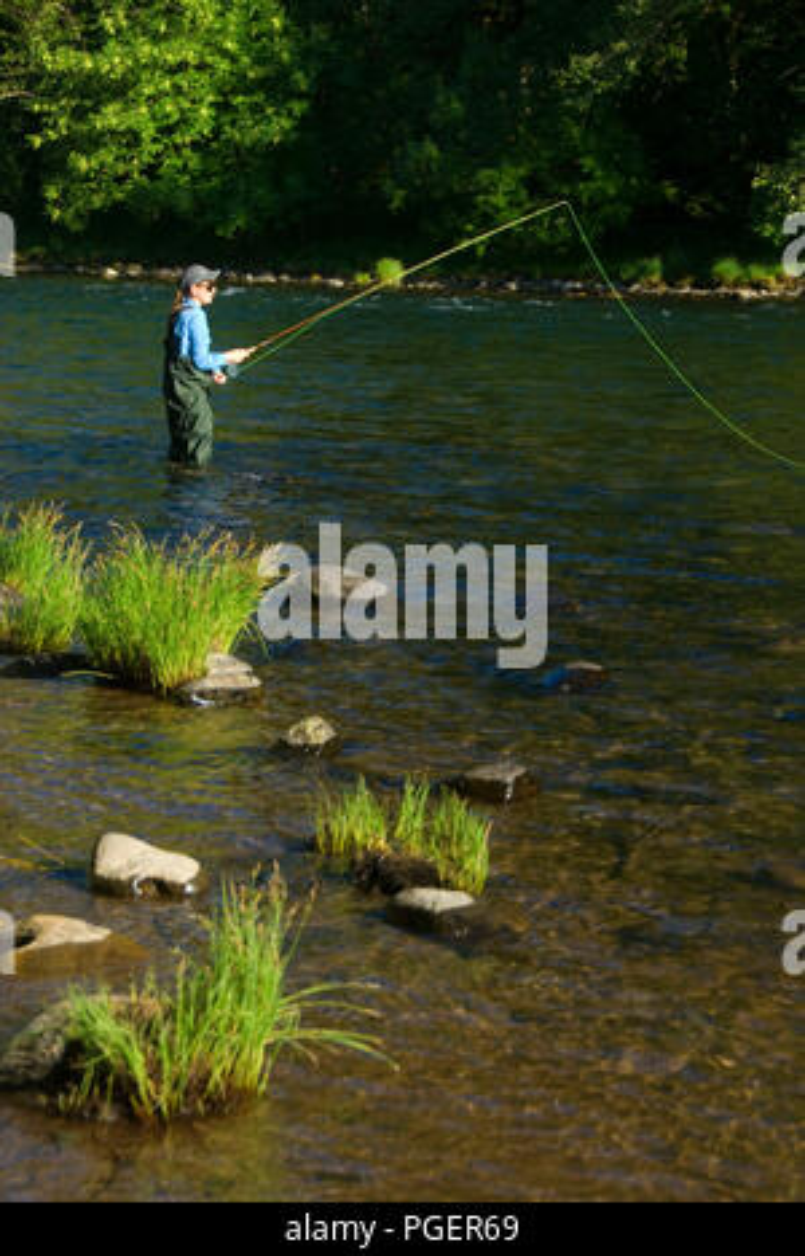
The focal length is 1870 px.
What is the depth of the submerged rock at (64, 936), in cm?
626.2
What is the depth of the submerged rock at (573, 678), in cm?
1018.0
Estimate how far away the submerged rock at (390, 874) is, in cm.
699.2
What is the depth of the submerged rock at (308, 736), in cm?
876.6
